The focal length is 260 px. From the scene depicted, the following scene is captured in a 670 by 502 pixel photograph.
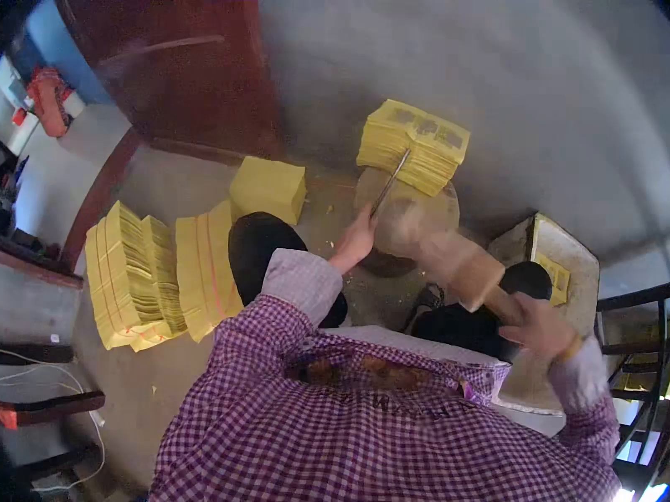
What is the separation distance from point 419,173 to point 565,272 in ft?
2.364

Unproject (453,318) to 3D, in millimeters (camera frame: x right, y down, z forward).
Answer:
(337, 194, 666)

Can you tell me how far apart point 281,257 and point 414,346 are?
0.267 meters

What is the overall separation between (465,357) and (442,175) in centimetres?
37.9

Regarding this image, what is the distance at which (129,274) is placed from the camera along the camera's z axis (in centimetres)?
59.3

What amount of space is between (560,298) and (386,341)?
2.569 ft

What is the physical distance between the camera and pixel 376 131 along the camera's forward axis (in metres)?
0.486

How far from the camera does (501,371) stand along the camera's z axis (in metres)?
0.387

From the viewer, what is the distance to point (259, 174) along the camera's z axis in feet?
2.485

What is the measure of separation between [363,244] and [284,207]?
0.367 m

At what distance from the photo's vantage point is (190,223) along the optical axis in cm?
76.9

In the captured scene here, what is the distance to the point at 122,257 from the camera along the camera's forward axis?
584 mm

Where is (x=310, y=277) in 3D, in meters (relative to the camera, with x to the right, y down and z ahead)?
(-0.036, 0.040, 0.384)

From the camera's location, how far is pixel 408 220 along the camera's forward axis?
1.275 feet

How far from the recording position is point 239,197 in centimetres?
76.0

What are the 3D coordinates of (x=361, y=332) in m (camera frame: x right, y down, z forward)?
(0.045, 0.139, 0.425)

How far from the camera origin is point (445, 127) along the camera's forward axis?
492 mm

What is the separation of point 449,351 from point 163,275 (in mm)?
895
